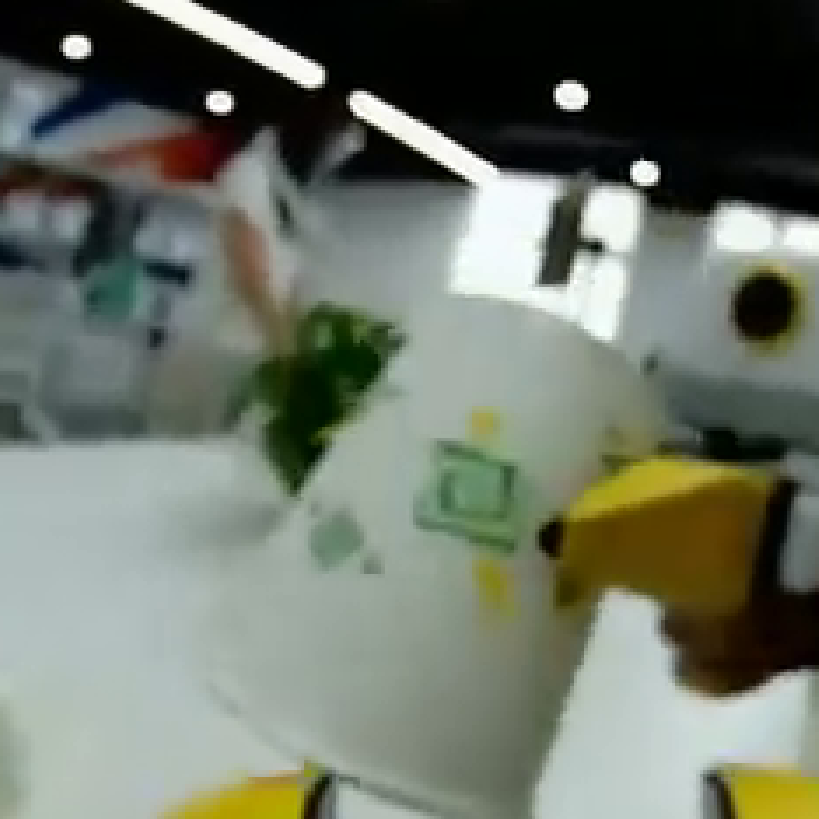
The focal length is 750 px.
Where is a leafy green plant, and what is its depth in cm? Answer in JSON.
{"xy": [302, 390], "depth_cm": 84.6}
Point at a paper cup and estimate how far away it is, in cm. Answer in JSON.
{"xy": [404, 635], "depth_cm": 10.8}
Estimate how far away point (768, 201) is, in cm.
531.3
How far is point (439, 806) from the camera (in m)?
0.108
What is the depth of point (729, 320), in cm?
22.9
